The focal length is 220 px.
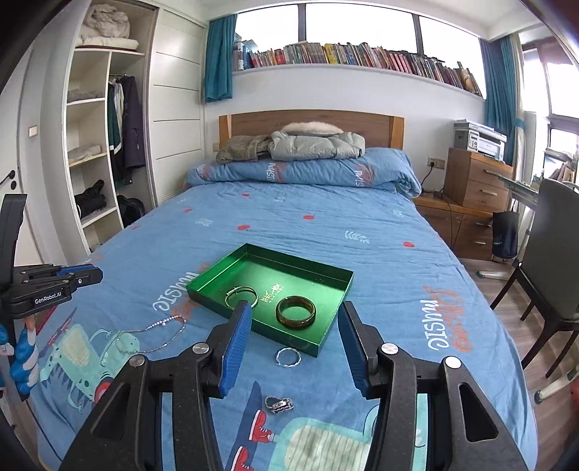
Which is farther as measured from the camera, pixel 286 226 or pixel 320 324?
pixel 286 226

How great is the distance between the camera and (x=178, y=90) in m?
1.33

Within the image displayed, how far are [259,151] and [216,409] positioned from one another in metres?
1.41

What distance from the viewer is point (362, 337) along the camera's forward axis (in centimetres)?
7.9

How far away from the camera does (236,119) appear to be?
1.69 meters

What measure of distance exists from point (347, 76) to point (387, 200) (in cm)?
115.4

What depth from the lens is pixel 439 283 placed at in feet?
1.59

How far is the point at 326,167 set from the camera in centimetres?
129.3

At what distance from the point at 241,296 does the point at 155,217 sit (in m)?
0.76

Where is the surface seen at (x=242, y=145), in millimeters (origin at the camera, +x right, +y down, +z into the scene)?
(-347, -676, 1355)

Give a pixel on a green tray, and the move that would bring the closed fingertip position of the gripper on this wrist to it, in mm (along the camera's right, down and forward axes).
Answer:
(214,275), offset (-193, 31, 374)

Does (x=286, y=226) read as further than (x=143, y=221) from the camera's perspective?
No

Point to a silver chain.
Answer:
[152, 334]

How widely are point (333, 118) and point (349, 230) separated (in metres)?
1.23

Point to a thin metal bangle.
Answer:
(241, 296)

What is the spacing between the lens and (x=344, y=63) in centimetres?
133.4

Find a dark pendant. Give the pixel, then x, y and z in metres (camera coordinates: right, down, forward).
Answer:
(277,404), at (-0.023, 0.211, 0.246)

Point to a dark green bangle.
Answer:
(295, 311)

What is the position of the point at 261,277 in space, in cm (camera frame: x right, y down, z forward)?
(-7.7, 7.0, 51.7)

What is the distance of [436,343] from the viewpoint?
12.81 inches

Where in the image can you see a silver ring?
[287,357]

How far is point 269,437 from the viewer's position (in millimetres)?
212

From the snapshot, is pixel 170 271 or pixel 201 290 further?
pixel 170 271
